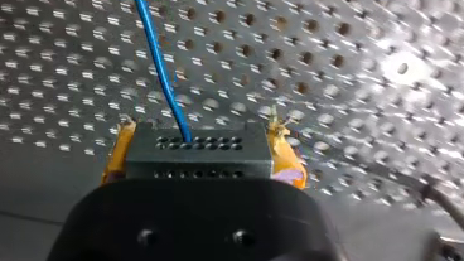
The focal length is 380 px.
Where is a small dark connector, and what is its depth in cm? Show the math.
Location: (197, 150)
Endpoints: (127, 150), (270, 150)
Span in the image = 270 - 127 = 143 px
True span ≈ 4.3 cm
Distance from the camera = focal length × true span / span in the image = 380 × 4.3 / 143 = 11.4 cm
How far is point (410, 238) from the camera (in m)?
0.275
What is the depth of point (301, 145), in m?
0.268
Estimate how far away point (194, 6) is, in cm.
25.3
